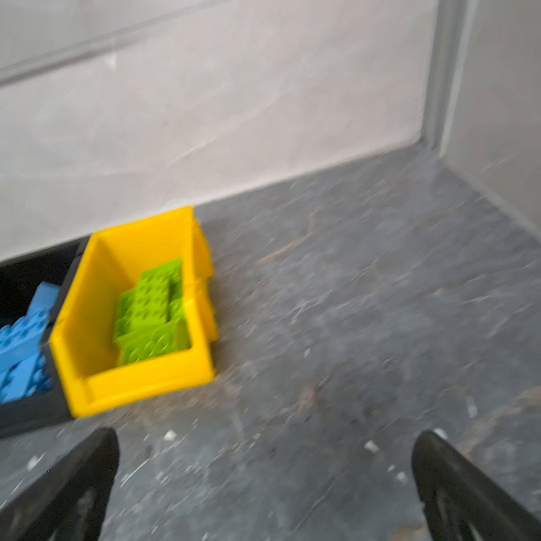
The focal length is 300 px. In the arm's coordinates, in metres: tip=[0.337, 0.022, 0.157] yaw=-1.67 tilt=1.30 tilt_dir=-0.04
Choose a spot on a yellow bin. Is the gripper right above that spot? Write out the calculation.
Yellow bin: at (133, 379)
Spot straight below the gripper: (308, 535)
Offset right in the image: about -0.131 m
Offset up in the image: about 0.093 m
Image right, in the arm's axes = (cos(yaw), sin(yaw)) = (cos(-1.67), sin(-1.67)) = (-0.099, -0.995)
Image up, in the arm's axes = (-sin(yaw), cos(yaw)) = (0.995, -0.099)
Move = offset right * image right + offset up * image up = -0.131 * (-0.099, -0.995) + 0.093 * (0.995, -0.099) = (0.106, 0.121) m
New position = tip + move = (0.337, 0.022) + (0.106, 0.121) = (0.443, 0.143) m
Length of the move = sqrt(0.106^2 + 0.121^2) = 0.161 m
Lined up (within 0.02 m)? 0.161 >= 0.02, so no
